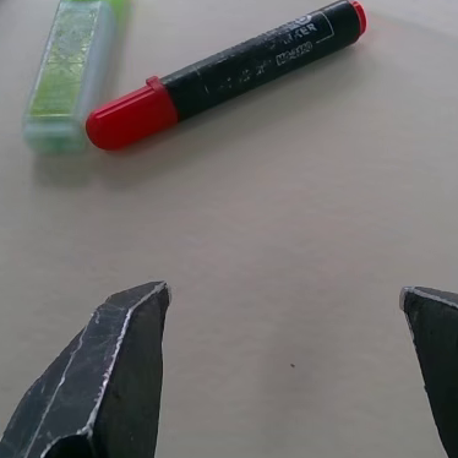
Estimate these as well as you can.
Input: Before I do anything, I need to know how wide the red marker at [173, 98] is. Give it in millimeters. Leave out the unit.
Output: 18
Input: Range to the red marker at [173, 98] in millimeters? Leave out the unit.
Output: 194
Input: How long is it, the red marker at [173, 98] in millimeters? Leave out the unit.
Output: 132
